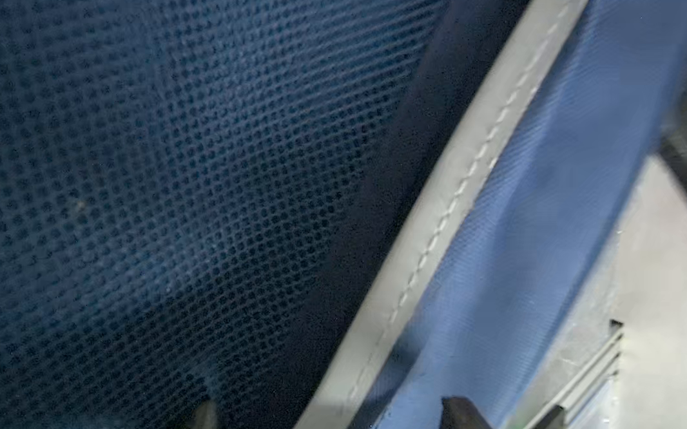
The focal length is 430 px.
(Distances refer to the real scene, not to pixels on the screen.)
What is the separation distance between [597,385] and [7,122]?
30.50 inches

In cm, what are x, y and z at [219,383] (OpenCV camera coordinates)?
(-2.6, 3.3, 9.2)

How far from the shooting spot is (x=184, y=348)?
0.281 ft

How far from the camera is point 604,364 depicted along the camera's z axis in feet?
2.230

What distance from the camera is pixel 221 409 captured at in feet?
0.302

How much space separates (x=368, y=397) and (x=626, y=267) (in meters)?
0.721

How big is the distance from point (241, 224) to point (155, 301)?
2.0 centimetres

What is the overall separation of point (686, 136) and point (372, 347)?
10.9 cm

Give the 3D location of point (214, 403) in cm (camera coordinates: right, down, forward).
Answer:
(-2.7, 3.6, 9.0)

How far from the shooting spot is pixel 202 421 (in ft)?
0.289

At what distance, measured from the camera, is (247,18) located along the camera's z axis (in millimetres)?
67

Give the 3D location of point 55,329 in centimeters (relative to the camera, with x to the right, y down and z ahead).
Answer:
(-4.8, 1.8, 7.1)

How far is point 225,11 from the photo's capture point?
0.214ft

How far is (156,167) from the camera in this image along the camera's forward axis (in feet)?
0.232

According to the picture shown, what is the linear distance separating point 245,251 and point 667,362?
0.794 m

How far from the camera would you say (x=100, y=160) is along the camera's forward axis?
6.5cm

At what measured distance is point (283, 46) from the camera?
0.073 metres
